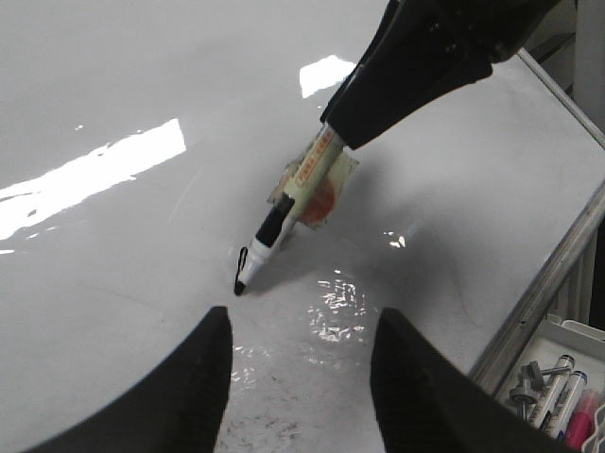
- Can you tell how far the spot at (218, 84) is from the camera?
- 31.5 centimeters
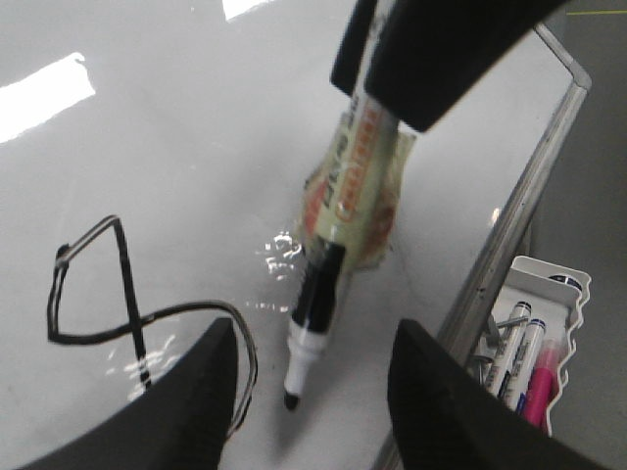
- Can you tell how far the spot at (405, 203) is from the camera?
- 27.5 centimeters
